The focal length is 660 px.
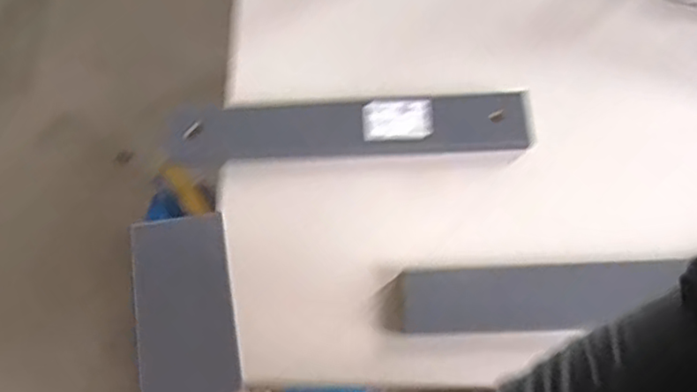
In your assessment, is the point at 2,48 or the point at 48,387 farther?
the point at 2,48

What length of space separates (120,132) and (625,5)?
159.4 cm

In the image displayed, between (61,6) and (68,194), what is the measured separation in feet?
1.817

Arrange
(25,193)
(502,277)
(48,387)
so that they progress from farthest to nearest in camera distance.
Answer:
(25,193), (48,387), (502,277)

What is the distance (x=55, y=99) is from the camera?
194.5 centimetres

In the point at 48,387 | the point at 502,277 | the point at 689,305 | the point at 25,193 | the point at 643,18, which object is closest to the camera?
the point at 689,305

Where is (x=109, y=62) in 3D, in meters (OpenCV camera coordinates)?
(-0.717, -0.401, 1.993)

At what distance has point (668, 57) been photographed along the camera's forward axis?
75.7 centimetres

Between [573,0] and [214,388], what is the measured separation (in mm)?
621

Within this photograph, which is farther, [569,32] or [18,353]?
[18,353]

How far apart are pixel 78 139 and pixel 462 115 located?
1580 millimetres

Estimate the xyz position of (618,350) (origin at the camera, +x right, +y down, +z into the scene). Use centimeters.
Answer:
(14.1, 8.0, 34.7)

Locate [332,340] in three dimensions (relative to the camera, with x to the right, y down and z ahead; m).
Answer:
(-0.015, 0.137, 0.628)

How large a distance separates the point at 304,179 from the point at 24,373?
1239mm

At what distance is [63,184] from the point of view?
191.8 centimetres

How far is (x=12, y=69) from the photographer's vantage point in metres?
1.908

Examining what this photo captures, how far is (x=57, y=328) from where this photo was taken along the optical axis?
1.629 meters

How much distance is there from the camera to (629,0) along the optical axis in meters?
0.773

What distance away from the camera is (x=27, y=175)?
1892 mm

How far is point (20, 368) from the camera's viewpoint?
1.578 meters

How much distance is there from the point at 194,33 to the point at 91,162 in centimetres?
49.9

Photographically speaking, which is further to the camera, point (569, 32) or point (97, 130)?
point (97, 130)

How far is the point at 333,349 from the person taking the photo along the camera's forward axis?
62.7 centimetres
